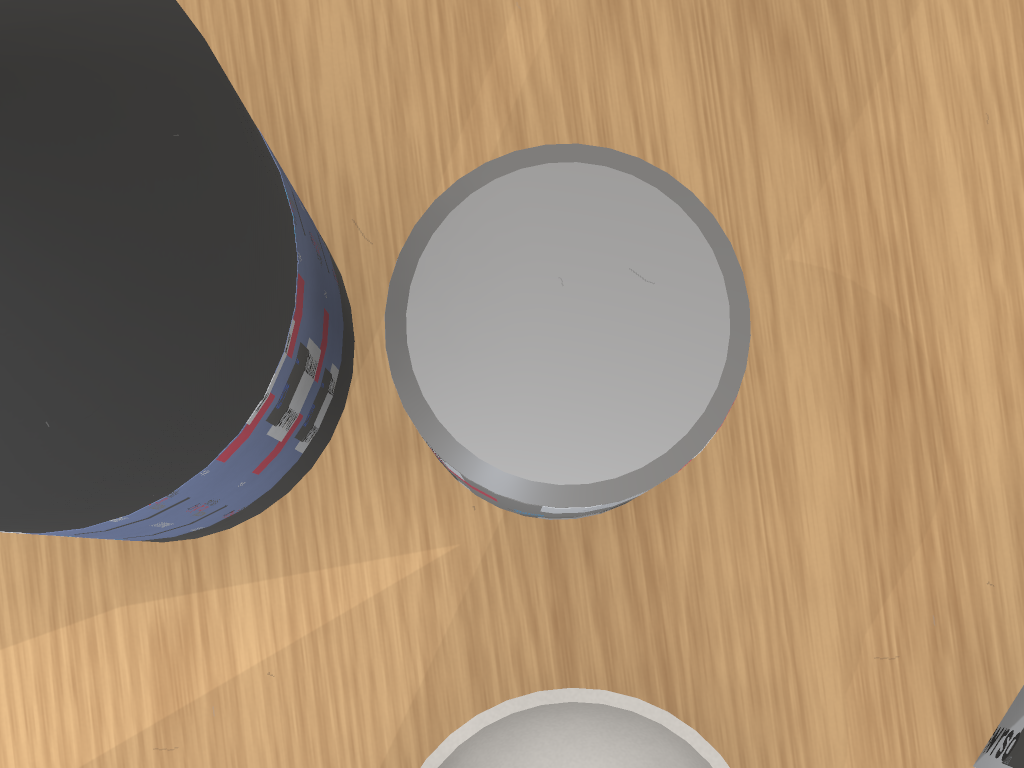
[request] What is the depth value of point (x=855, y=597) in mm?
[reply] About 590 mm
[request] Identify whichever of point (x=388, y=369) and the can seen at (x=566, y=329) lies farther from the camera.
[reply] Point (x=388, y=369)
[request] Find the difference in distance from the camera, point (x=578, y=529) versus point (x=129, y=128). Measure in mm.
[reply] About 252 mm
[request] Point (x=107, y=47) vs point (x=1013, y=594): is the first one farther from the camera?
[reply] No
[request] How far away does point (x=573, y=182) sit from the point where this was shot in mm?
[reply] About 473 mm
